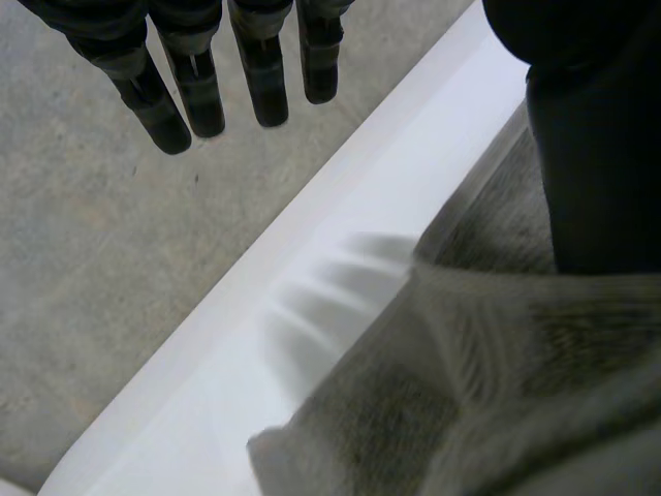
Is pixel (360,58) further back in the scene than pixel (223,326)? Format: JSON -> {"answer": true}
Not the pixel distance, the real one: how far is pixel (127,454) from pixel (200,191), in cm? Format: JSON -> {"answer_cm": 27.7}
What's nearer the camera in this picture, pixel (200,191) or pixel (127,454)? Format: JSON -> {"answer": "pixel (127,454)"}
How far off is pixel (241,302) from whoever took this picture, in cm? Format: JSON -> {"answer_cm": 36.5}
